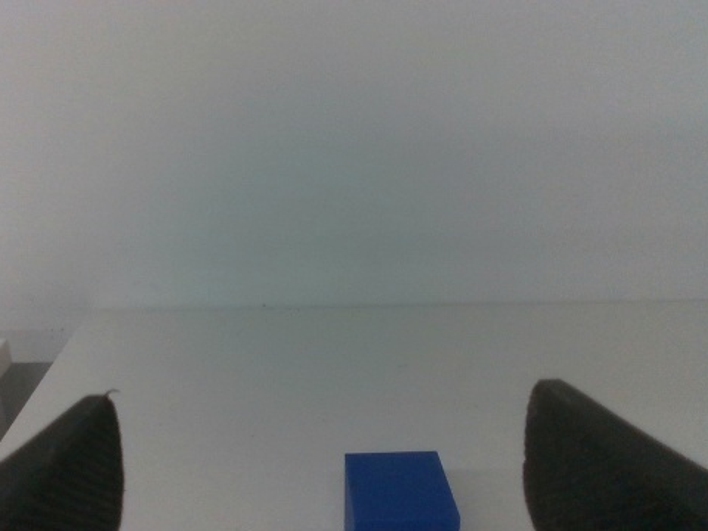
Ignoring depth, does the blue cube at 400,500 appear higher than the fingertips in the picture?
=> no
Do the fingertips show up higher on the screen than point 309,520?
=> yes
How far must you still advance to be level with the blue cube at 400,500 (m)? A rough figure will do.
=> 0.17
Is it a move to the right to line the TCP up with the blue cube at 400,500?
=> yes
